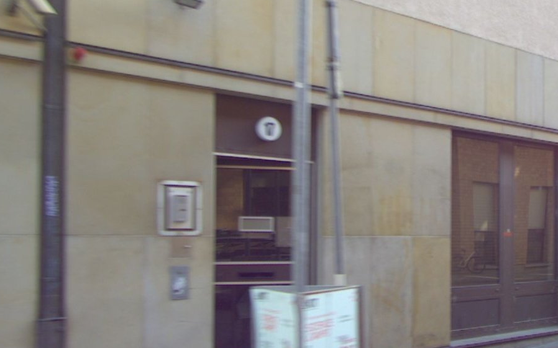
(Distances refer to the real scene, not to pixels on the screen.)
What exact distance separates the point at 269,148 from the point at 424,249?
7.16ft

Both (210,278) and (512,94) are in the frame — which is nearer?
(210,278)

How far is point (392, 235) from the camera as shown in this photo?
6715 mm

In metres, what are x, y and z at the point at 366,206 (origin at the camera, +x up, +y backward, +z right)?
(-0.34, -6.57, 0.94)

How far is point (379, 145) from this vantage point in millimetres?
6719

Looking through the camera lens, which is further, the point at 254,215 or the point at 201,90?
the point at 254,215

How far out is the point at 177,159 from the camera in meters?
5.59

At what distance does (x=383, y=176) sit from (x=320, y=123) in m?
0.92

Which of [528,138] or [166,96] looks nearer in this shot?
[166,96]

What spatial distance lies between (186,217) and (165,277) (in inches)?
20.6

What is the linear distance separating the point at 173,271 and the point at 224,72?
69.8 inches

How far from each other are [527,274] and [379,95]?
3.90 m

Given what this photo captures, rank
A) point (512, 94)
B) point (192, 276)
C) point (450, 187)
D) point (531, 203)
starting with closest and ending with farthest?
point (192, 276)
point (450, 187)
point (512, 94)
point (531, 203)

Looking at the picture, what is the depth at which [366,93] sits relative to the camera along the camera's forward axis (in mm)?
6536

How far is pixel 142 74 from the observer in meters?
5.50

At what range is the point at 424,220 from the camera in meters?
6.95

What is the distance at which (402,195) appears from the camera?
6830 millimetres

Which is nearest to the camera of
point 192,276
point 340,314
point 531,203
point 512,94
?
point 192,276

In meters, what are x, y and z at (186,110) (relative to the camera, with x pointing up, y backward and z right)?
(0.53, -5.65, -0.79)

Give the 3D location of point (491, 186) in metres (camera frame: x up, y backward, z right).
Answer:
(-0.16, -8.20, 2.91)

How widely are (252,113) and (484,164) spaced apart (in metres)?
3.73

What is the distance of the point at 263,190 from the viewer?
20.7ft

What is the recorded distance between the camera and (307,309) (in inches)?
248
